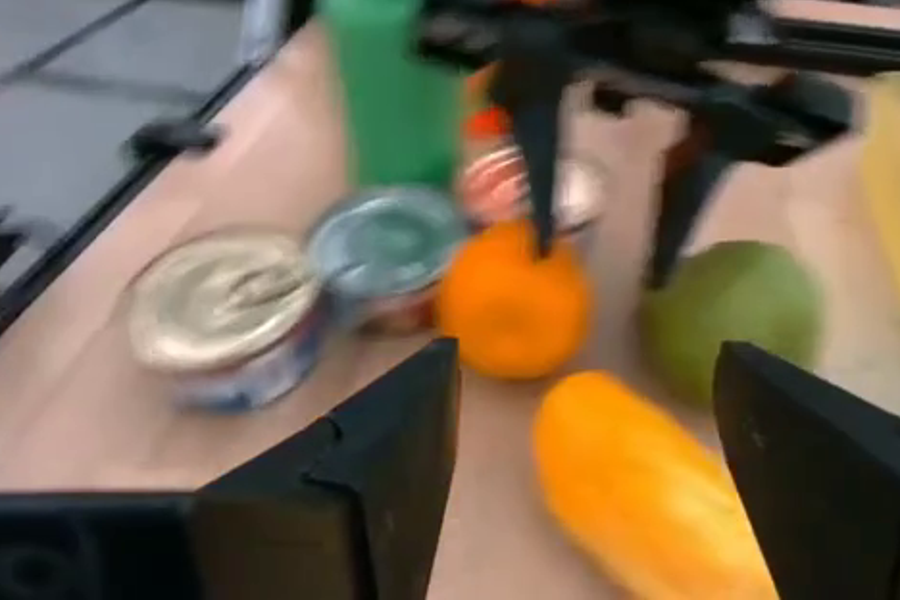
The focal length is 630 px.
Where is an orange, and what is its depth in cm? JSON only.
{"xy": [514, 302], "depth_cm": 26.8}
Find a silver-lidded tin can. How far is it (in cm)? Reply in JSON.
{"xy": [233, 312], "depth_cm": 28.0}
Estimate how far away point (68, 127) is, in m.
1.834
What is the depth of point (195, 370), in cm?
26.1
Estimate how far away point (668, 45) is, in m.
0.236
